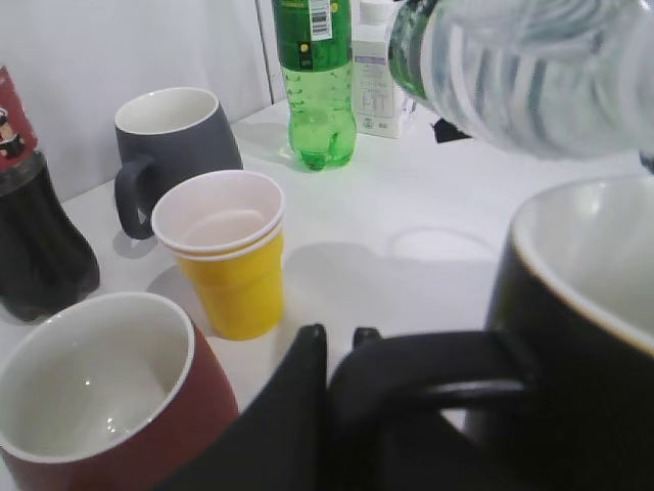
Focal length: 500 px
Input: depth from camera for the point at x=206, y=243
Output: About 28.8 cm
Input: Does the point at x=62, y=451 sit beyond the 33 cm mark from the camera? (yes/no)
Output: No
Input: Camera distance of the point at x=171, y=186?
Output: About 35.5 cm
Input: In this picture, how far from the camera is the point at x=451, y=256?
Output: About 35.3 cm
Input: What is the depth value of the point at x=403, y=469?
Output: About 6.5 cm
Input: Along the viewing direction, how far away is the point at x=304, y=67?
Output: About 39.3 cm
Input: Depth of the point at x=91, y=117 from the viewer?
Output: About 43.3 cm
